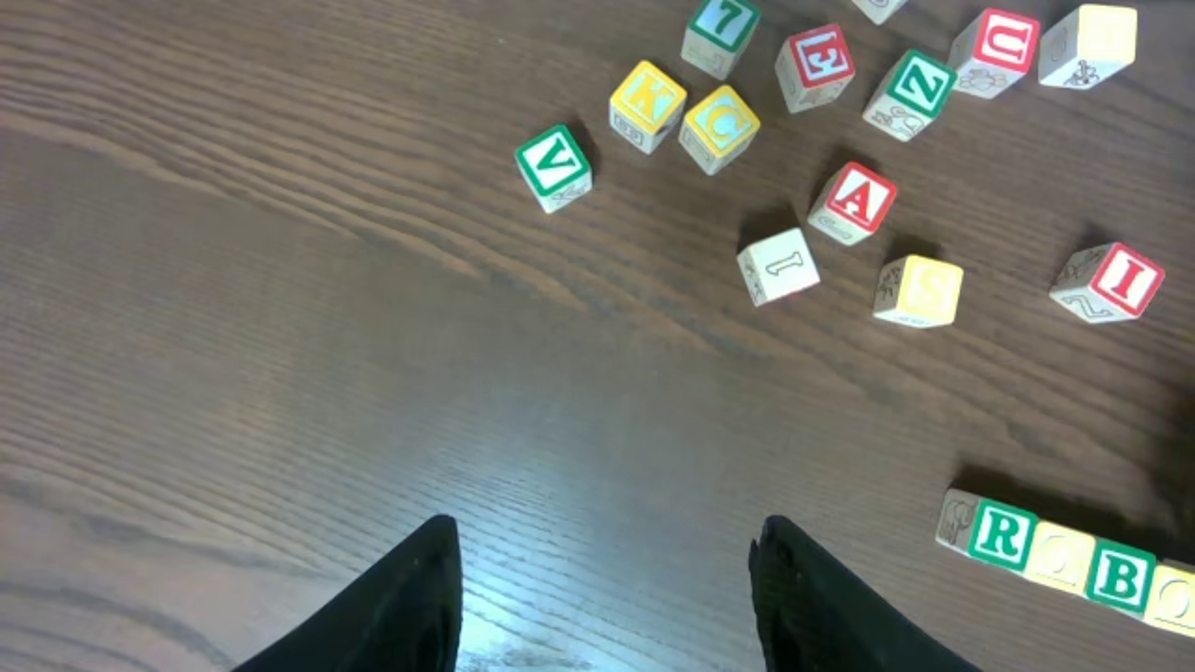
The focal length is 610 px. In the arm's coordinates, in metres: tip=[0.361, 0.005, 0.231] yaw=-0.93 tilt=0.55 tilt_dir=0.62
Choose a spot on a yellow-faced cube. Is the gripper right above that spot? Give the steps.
Yellow-faced cube: at (919, 290)
Where the gripper would land: (593, 440)
Offset right in the image ≈ 0.164 m
Offset up in the image ≈ 0.079 m
Image right, in the arm's axes = (cos(yaw), sin(yaw)) = (cos(-0.93), sin(-0.93)) = (0.598, -0.802)
Image up, in the arm's axes = (-sin(yaw), cos(yaw)) = (0.802, 0.598)
Move = offset right · image right + offset up · image up = 0.164 · (0.598, -0.802) + 0.079 · (0.802, 0.598) = (0.161, -0.084) m
New position = tip + move = (0.361, 0.005) + (0.161, -0.084) = (0.522, -0.079) m
Distance to move = √(0.161² + (-0.084)²) = 0.182 m
Lined up (within 0.02 m)? 0.182 ≥ 0.02, so no
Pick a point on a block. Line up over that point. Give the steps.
Block: at (1110, 280)
Where the gripper would land: (593, 440)
Offset right in the image ≈ 0.261 m
Offset up in the image ≈ 0.086 m
Image right, in the arm's axes = (cos(yaw), sin(yaw)) = (cos(-0.93), sin(-0.93)) = (0.598, -0.802)
Image up, in the arm's axes = (-sin(yaw), cos(yaw)) = (0.802, 0.598)
Move = offset right · image right + offset up · image up = 0.261 · (0.598, -0.802) + 0.086 · (0.802, 0.598) = (0.225, -0.158) m
New position = tip + move = (0.361, 0.005) + (0.225, -0.158) = (0.586, -0.153) m
Distance to move = √(0.225² + (-0.158)²) = 0.275 m
Already lined up (within 0.02 m)? 0.275 ≥ 0.02, so no
